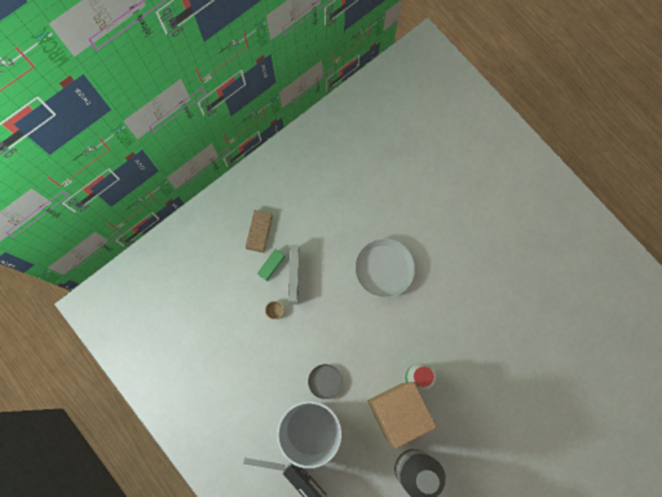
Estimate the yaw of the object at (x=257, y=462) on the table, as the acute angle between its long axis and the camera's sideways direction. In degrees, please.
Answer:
9
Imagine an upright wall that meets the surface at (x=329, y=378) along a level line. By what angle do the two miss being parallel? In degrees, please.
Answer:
90
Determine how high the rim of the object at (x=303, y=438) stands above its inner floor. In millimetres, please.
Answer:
119
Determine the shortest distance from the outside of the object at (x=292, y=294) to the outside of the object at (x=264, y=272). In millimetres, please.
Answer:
10
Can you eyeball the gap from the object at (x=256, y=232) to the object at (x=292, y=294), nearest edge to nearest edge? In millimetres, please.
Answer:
45
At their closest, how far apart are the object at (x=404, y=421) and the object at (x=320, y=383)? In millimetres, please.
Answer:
46
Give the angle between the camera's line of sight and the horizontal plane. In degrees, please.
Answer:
78
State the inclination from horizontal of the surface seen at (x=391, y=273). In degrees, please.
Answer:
0
